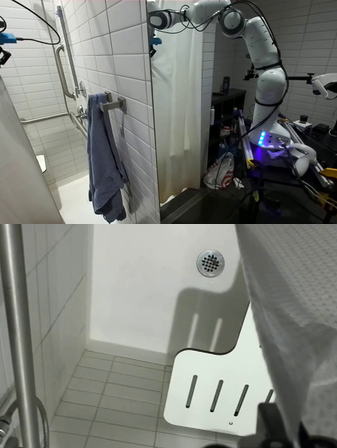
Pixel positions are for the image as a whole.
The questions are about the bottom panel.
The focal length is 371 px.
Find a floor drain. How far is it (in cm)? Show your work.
Position in the image: (210, 263)
Endpoints: (196, 263), (225, 263)
Size in the image = 225 - 196 = 29 px
Actual size: about 11.7 cm
Distance = focal length * actual size / size in the image = 371 * 11.7 / 29 = 149.7 cm
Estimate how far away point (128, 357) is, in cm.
174.1
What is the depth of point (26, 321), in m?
0.701
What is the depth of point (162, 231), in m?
1.441
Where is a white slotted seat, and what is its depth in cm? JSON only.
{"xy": [210, 394], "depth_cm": 131.7}
